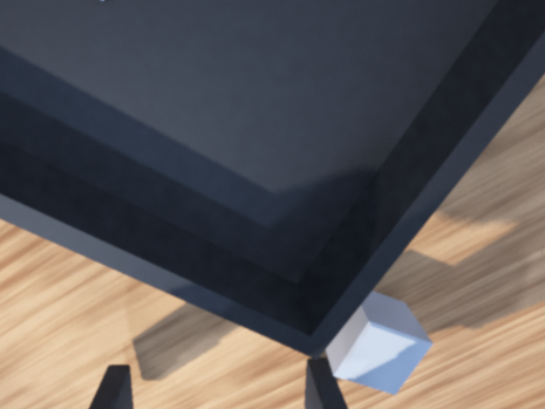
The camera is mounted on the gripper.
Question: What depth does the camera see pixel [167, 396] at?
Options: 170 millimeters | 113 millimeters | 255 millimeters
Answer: 170 millimeters

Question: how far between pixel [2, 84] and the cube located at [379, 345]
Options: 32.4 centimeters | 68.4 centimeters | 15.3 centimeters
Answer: 15.3 centimeters

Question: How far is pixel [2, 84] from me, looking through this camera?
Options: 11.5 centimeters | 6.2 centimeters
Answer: 11.5 centimeters

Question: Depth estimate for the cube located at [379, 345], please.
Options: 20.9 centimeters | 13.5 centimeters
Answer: 13.5 centimeters

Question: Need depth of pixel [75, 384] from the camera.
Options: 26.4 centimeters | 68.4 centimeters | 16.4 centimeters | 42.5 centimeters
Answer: 16.4 centimeters

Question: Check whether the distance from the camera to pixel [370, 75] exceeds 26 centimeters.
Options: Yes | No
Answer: No

